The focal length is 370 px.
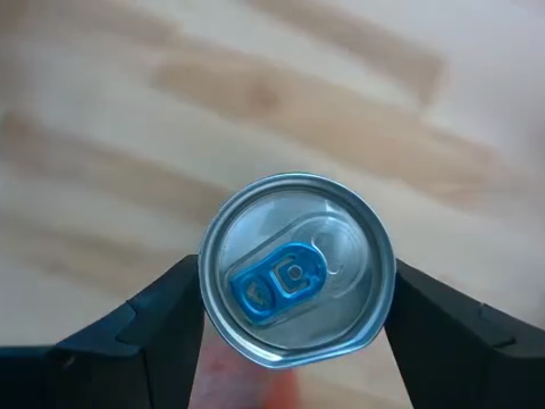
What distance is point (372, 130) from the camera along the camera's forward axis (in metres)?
0.238

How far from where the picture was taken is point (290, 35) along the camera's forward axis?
0.235 m

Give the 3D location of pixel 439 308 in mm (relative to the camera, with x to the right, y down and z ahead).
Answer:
(33, 21, 74)

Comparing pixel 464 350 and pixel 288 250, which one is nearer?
pixel 464 350

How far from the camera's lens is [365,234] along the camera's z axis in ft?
0.324

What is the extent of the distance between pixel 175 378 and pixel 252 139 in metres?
0.181

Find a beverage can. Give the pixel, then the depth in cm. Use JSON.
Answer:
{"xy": [298, 273], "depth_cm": 9.7}

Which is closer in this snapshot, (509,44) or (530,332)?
(530,332)

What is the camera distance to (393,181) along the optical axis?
24.1cm

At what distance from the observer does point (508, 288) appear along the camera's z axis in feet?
0.813

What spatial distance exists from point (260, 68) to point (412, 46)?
0.097 m

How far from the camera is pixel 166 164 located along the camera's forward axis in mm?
238

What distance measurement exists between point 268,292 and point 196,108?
170 millimetres

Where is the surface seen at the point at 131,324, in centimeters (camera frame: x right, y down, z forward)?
(-2.5, 2.1, 6.4)

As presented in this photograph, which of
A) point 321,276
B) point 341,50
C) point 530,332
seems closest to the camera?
point 530,332

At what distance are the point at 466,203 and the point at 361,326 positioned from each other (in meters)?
0.183

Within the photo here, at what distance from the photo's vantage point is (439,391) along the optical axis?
0.075m

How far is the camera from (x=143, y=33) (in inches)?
9.18
